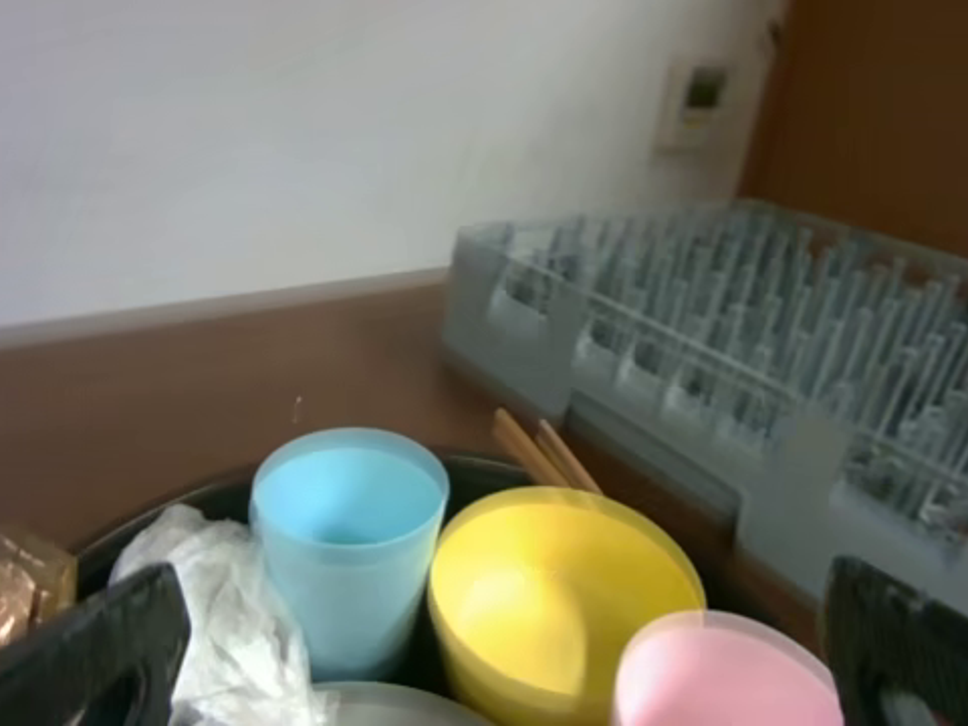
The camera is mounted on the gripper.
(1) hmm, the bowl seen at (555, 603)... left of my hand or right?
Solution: right
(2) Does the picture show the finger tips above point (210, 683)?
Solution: yes
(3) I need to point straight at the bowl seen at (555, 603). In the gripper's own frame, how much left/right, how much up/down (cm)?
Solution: right by 2 cm, down by 18 cm
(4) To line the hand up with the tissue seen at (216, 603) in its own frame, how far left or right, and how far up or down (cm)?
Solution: left by 11 cm, down by 12 cm
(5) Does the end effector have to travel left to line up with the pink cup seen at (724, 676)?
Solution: no
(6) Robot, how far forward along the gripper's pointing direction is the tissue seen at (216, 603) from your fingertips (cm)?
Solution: ~11 cm
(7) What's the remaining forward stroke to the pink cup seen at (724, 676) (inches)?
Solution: ~3 in
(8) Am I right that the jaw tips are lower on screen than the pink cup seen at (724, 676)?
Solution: no
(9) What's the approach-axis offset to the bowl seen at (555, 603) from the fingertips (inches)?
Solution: ~7 in
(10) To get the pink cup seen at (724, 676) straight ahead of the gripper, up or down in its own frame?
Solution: down
